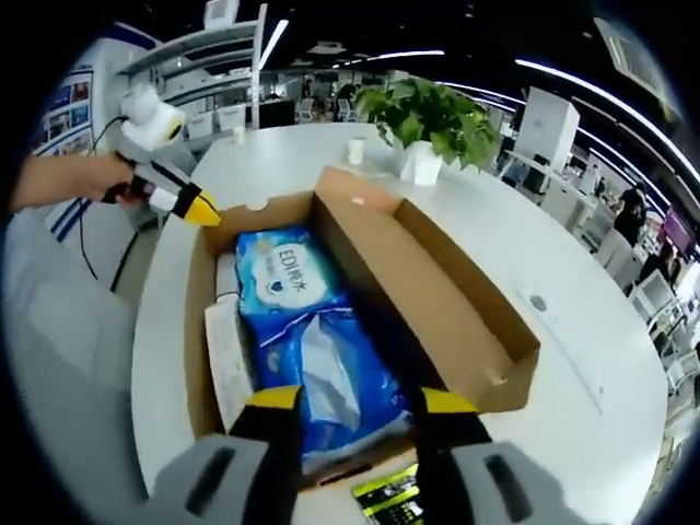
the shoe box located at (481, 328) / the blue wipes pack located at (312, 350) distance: 0.187 meters
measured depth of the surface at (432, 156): 0.520 meters
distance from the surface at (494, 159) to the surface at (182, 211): 5.429 meters
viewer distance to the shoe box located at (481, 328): 0.232 meters
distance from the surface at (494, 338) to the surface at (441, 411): 0.191 meters
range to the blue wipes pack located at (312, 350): 0.161 meters
